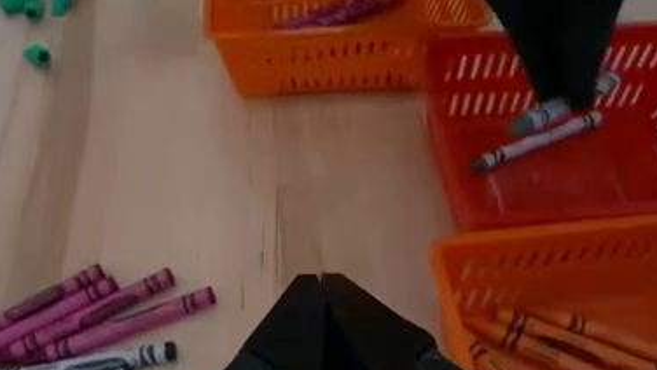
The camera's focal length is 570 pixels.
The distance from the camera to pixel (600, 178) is thirty-two centimetres.
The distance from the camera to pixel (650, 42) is thirty-two centimetres.
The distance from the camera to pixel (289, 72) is thirty-three centimetres.
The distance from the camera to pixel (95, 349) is twenty-five centimetres.
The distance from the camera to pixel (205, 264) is twenty-eight centimetres.
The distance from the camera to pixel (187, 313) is twenty-six centimetres.
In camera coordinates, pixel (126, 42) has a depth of thirty-seven centimetres.
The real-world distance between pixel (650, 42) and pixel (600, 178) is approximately eight centimetres.
